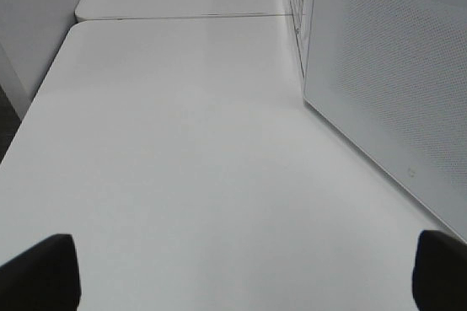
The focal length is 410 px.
[INFO] the microwave at x=409, y=51 from gripper fingertips: 24.5 centimetres.
